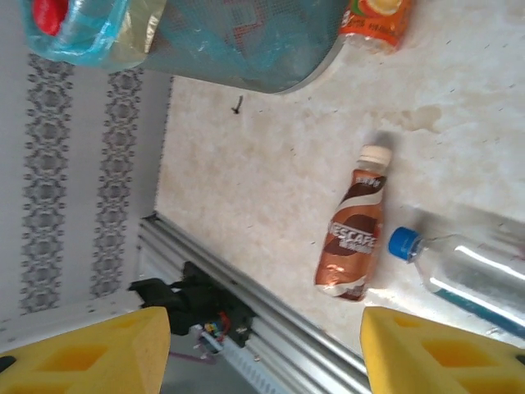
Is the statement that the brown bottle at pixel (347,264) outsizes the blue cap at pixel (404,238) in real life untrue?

no

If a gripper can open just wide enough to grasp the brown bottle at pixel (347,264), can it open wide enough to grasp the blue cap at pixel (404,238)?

yes

